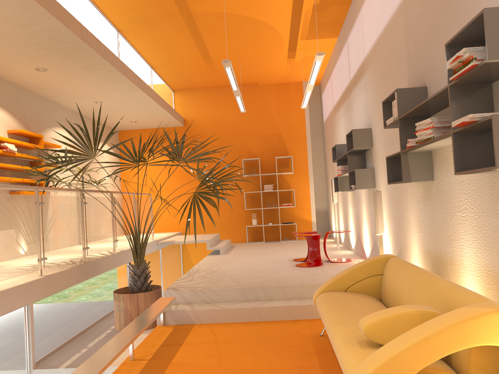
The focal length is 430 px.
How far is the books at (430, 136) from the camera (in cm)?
301.9
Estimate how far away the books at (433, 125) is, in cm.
301.1
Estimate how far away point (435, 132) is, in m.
3.004
